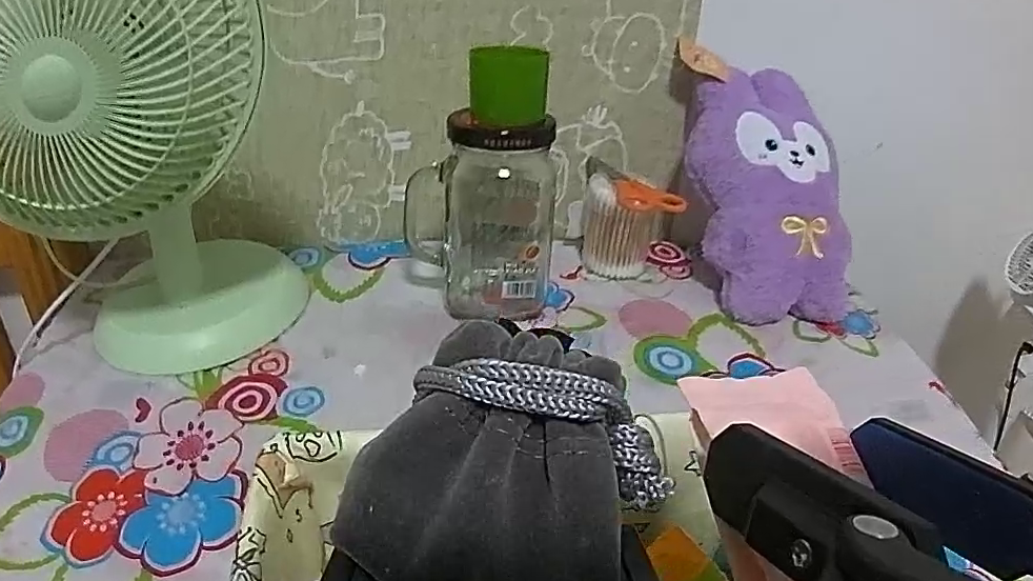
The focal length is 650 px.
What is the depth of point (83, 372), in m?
0.402
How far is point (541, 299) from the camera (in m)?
0.464
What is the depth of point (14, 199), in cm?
28.4
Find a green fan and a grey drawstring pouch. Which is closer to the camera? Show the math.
Green fan: pixel (89, 24), depth ~ 23.4 cm
Grey drawstring pouch: pixel (481, 508), depth ~ 10.1 cm
Comparison: 10.1 < 23.4
Closer to the camera: grey drawstring pouch
